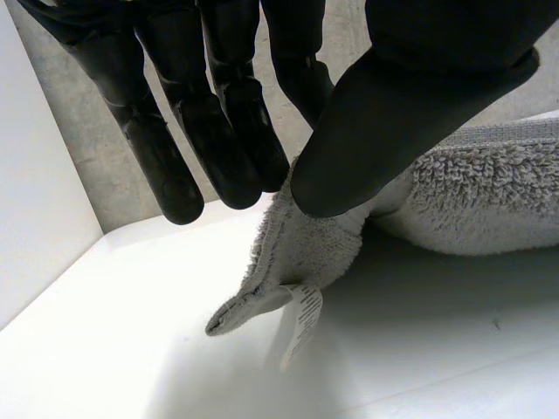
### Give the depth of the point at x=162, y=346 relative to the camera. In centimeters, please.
28.5

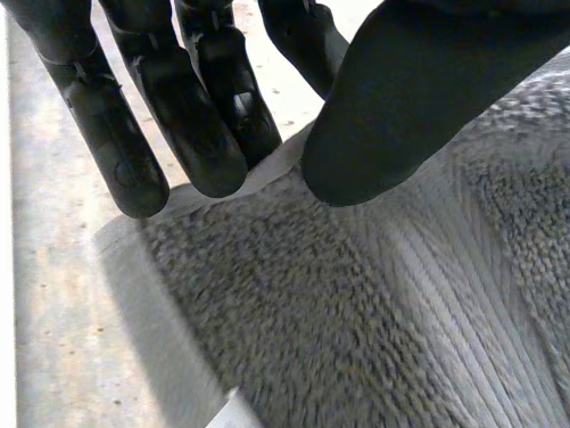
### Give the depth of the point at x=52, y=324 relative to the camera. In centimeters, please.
57.4

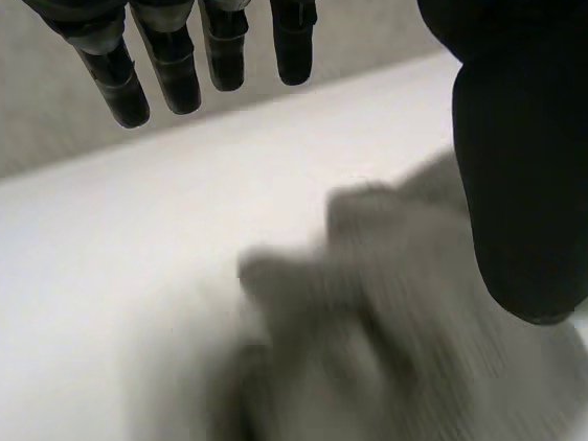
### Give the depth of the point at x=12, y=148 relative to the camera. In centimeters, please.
67.4

